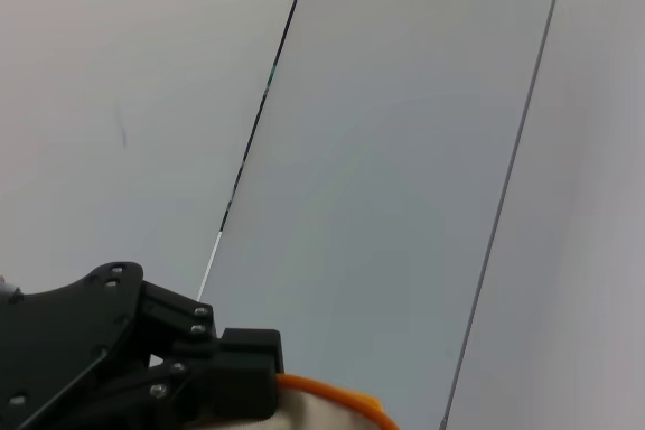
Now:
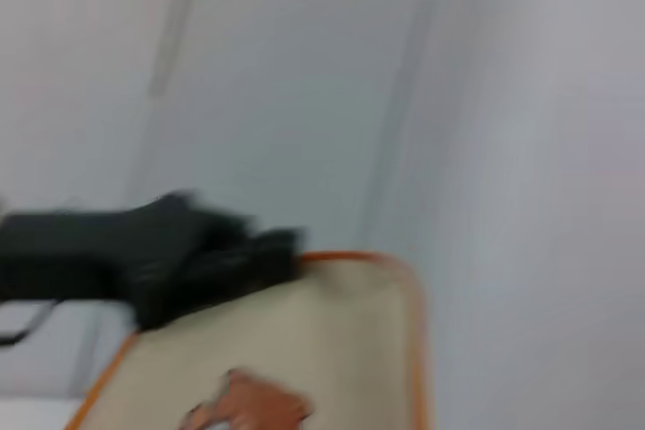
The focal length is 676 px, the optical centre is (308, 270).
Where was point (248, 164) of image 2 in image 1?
[357, 264]
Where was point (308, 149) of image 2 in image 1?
[427, 254]
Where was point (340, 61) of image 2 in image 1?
[474, 160]
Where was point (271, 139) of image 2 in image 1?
[386, 239]
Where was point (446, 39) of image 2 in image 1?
[603, 143]
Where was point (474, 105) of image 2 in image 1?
[635, 220]
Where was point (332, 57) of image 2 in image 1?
[464, 155]
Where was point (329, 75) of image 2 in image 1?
[459, 175]
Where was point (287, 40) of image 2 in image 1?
[414, 135]
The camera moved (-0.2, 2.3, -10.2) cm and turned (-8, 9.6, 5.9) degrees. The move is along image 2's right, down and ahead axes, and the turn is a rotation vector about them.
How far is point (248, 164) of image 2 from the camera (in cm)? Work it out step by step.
Match in image 1: (357, 264)
Lens distortion: small
Corrected for the turn = (357, 264) rotated by (8, -9.6, -5.9) degrees = (238, 169)
Shift in x = 238 - 248 = -10 px
Pixels from centre = 238 - 308 = -70 px
Depth = (focal length × move right - pixels from centre × move ahead) / shift = (676 × (-0.2) - (-70) × (-10.2)) / (-10) = (-135.2 - 714) / (-10) = -849.2 / (-10) = 84.9 cm
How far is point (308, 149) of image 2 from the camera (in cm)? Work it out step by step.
Match in image 1: (427, 254)
Lens distortion: small
Corrected for the turn = (427, 254) rotated by (8, -9.6, -5.9) degrees = (306, 153)
Shift in y = 153 - 149 = 4 px, too small to triangulate
Estimated depth ≈ 83.5 cm
